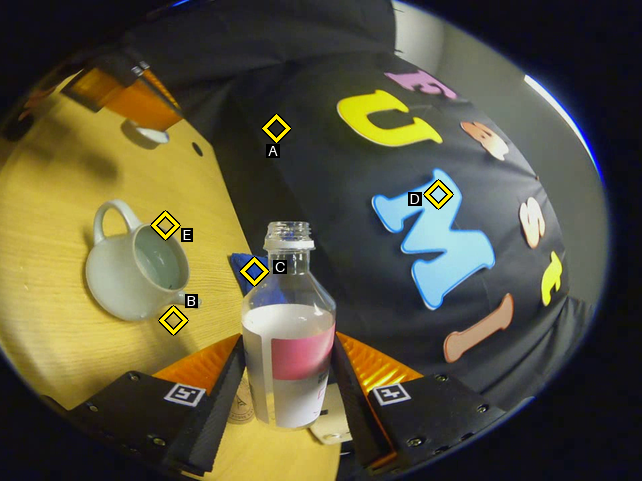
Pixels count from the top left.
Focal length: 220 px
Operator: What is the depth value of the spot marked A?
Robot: around 61.4 centimetres
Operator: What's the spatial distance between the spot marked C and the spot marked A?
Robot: around 53.4 centimetres
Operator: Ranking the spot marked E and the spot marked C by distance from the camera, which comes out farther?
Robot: the spot marked C
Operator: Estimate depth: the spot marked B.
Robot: around 17.5 centimetres
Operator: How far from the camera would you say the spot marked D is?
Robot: around 55.1 centimetres
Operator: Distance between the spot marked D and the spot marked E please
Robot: around 66.3 centimetres
